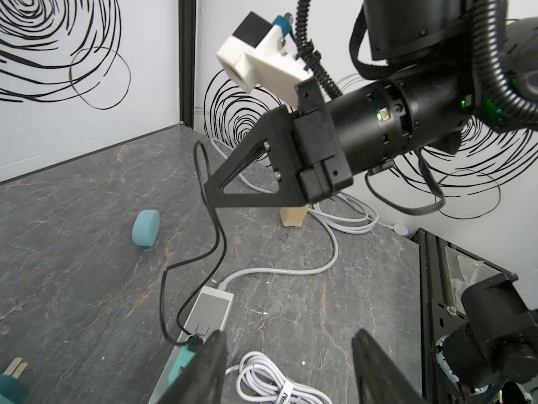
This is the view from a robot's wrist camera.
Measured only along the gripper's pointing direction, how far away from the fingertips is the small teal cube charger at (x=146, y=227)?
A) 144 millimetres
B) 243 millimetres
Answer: B)
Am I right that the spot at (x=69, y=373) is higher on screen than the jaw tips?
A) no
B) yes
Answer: A)
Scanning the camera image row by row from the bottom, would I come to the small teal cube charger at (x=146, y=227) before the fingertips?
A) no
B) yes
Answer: A)
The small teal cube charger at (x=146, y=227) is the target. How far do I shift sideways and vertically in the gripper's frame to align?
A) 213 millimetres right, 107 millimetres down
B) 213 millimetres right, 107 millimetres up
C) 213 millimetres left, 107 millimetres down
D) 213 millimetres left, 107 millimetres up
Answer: C)
